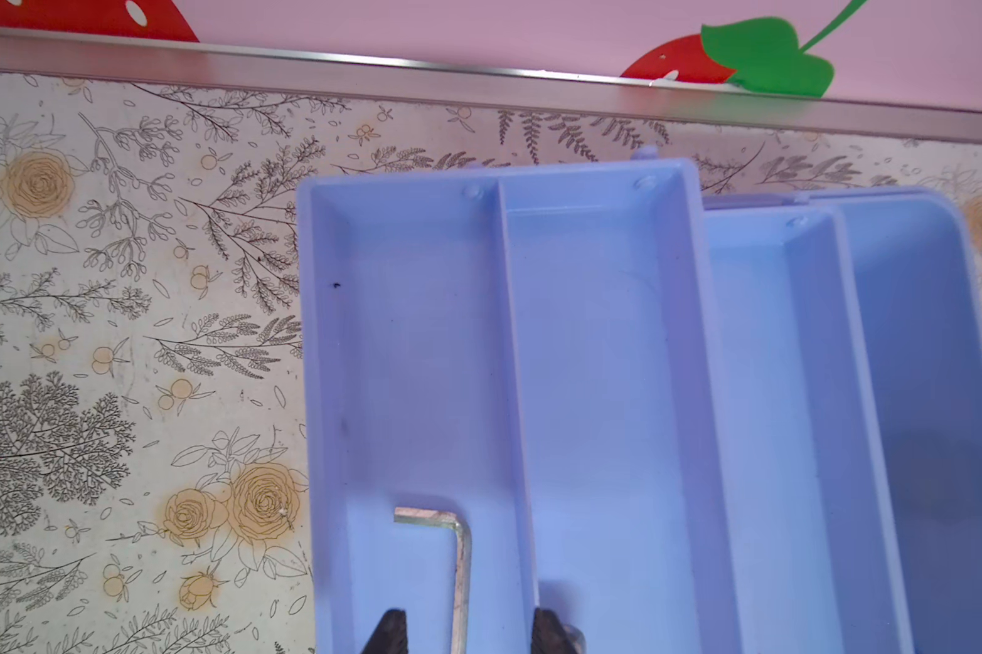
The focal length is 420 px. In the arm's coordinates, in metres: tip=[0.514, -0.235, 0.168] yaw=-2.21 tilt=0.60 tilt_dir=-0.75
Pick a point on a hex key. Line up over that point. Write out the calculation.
Hex key: pixel (460, 564)
Spot straight below the gripper: (457, 576)
Gap right in the picture ≈ 0.001 m
Gap up in the picture ≈ 0.004 m
Picture right, in the arm's axes = (cos(yaw), sin(yaw)) = (cos(-2.21), sin(-2.21)) = (-0.597, -0.803)
Picture up, in the arm's axes = (-sin(yaw), cos(yaw)) = (0.803, -0.597)
Move = gap right × picture right + gap up × picture up = 0.001 × (-0.597, -0.803) + 0.004 × (0.803, -0.597) = (0.003, -0.003) m
Target = tip + move = (0.514, -0.235) + (0.003, -0.003) = (0.517, -0.238) m
Length of the move = √(0.003² + (-0.003)²) = 0.004 m
Already lined up (within 0.02 m)? 0.004 < 0.02, so yes
